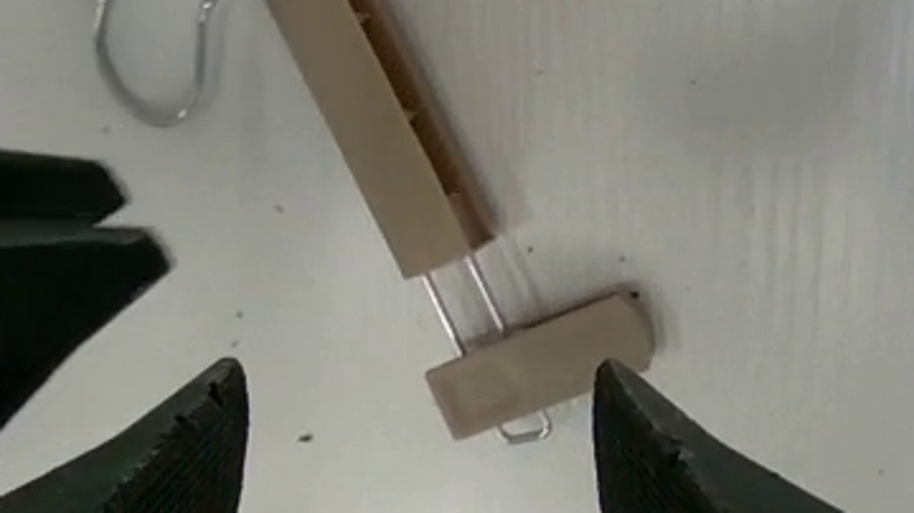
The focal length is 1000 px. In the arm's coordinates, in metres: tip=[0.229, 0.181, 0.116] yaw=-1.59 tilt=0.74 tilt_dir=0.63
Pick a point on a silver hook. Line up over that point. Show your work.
Silver hook: pixel (156, 115)
Going straight down, the gripper lands at: (638, 210)
Offset right in the image ≈ -0.155 m
Offset up in the image ≈ 0.008 m
Image right, in the arm's axes = (cos(yaw), sin(yaw)) = (cos(-1.59), sin(-1.59)) = (-0.019, -1.000)
Image up, in the arm's axes = (-sin(yaw), cos(yaw)) = (1.000, -0.019)
Move = offset right × image right + offset up × image up = -0.155 × (-0.019, -1.000) + 0.008 × (1.000, -0.019) = (0.011, 0.155) m
New position = tip + move = (0.229, 0.181) + (0.011, 0.155) = (0.240, 0.336) m
Length of the move = √(0.011² + 0.155²) = 0.155 m
Lined up before the move (within 0.02 m)? 0.155 ≥ 0.02, so no
